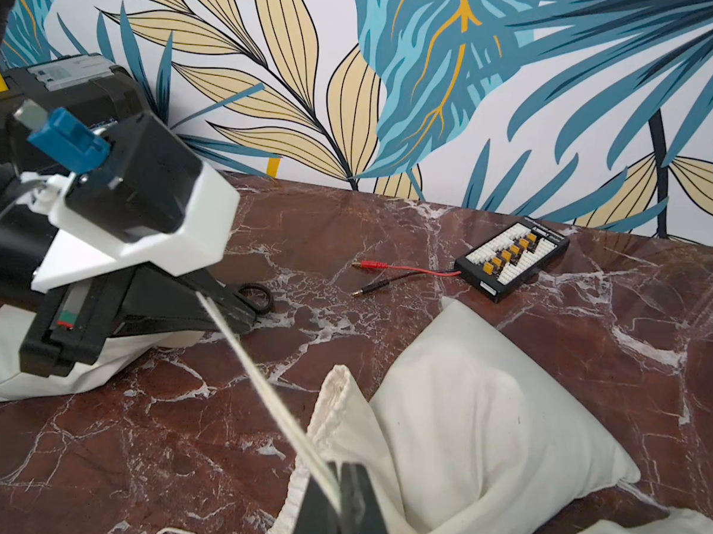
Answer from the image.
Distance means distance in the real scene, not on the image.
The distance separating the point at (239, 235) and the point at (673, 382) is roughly 52.8 cm.
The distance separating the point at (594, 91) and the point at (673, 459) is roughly 38.2 cm.
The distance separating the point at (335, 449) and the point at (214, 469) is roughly 14.1 cm.
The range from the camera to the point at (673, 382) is 40.5 cm.
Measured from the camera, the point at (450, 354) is 33.3 cm away.
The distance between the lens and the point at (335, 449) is 27.1 cm.
